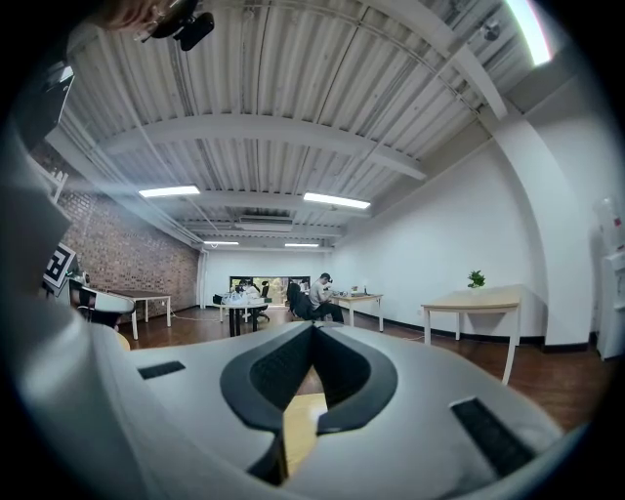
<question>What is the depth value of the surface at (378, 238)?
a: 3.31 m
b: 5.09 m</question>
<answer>a</answer>
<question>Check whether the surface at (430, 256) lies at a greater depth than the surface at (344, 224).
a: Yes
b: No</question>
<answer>b</answer>
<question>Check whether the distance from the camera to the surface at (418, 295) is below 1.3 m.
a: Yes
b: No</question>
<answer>b</answer>
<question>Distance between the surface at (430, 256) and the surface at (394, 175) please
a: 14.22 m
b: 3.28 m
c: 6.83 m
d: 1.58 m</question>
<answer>d</answer>
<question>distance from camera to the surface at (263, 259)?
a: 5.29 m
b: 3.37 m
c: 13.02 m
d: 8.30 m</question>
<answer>a</answer>
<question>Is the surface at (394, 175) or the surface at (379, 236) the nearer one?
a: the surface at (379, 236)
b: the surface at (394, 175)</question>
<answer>b</answer>
